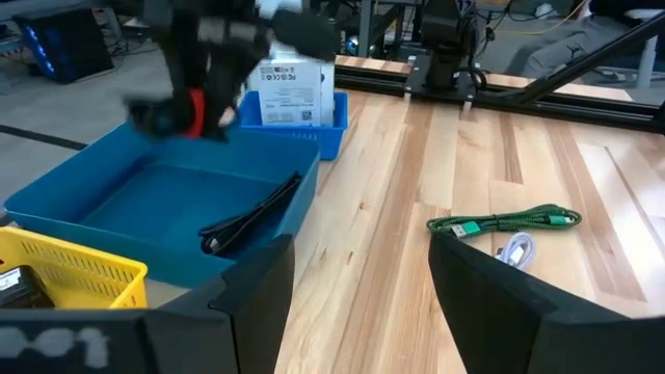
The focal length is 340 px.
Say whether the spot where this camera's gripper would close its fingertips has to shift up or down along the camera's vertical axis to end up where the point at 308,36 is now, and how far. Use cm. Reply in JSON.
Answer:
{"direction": "up", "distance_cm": 11.8}

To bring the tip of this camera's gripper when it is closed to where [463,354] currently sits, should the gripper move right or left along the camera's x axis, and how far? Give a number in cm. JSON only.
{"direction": "right", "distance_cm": 2.3}

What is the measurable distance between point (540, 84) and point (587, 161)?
17.2 centimetres

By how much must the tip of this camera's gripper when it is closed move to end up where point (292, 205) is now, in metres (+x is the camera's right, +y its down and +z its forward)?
(-0.048, -0.006, 0.196)

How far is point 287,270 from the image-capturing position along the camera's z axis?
0.303 ft

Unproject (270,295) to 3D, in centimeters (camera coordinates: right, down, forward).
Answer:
(-1.5, 2.4, 7.8)

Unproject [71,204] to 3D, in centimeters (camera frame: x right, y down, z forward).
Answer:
(-28.2, 1.5, 35.6)

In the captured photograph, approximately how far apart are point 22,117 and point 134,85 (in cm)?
80.2

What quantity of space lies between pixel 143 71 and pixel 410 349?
361.7cm

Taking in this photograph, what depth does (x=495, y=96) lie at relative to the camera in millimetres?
605

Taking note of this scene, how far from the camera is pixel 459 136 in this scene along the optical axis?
0.533 metres

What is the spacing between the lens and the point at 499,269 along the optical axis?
0.078 metres

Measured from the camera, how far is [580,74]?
1.770 feet

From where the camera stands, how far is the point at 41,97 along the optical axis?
8.696 ft

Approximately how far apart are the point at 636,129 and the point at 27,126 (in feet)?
10.306

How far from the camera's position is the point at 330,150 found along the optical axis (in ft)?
1.507

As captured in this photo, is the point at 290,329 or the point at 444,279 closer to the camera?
the point at 444,279

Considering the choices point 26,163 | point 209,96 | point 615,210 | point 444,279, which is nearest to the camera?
point 444,279

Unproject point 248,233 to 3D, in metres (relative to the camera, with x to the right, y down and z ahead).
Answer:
(-0.090, 0.045, 0.355)

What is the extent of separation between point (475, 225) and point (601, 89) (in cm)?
54.4

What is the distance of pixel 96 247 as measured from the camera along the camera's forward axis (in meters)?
0.283

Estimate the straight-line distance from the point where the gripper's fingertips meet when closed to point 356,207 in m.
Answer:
0.290

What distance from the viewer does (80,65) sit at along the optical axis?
2.905 m

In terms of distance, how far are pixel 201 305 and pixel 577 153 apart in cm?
59.2

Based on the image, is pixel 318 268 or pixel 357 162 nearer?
pixel 318 268

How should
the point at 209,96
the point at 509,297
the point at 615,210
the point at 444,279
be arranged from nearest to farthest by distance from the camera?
1. the point at 509,297
2. the point at 444,279
3. the point at 209,96
4. the point at 615,210

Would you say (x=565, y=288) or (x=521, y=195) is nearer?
(x=565, y=288)
